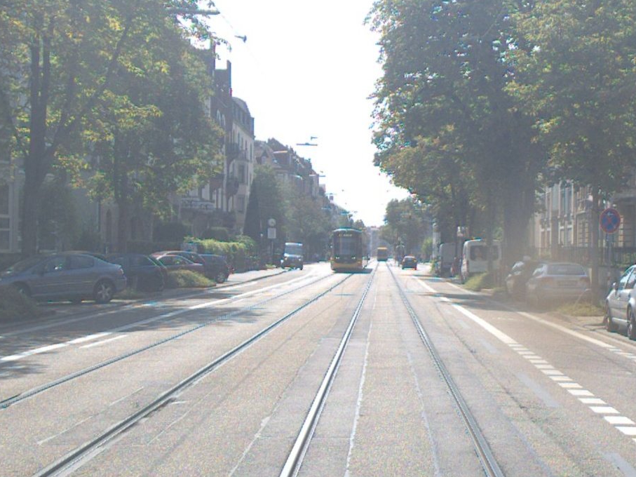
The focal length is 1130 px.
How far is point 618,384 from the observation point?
530 inches

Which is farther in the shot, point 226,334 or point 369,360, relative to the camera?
point 226,334

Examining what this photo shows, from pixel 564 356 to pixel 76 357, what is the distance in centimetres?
713

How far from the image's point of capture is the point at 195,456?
8.48m

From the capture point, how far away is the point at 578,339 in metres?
20.9

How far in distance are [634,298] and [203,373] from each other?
10.5m

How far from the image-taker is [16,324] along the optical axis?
951 inches

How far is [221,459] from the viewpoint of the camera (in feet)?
27.0

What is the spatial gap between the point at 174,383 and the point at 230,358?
3443 millimetres

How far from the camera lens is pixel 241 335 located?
2066 cm

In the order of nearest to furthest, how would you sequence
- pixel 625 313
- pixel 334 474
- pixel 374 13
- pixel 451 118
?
pixel 334 474, pixel 625 313, pixel 374 13, pixel 451 118

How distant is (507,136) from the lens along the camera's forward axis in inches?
1867

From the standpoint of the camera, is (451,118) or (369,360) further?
(451,118)

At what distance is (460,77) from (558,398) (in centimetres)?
3450

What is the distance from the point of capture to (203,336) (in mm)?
20503

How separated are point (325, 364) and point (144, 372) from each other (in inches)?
97.9

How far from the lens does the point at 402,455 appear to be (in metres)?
8.56

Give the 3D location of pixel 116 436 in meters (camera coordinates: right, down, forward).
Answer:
(-1.64, 1.54, 9.41)

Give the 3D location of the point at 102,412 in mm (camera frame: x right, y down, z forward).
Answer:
(-1999, 1549, 10774)

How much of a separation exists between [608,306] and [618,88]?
5.43 metres

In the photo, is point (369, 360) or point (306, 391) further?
point (369, 360)

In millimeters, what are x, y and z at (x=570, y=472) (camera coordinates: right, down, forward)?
(1789, 1584, 7904)

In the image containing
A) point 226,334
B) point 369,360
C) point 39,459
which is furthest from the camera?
point 226,334
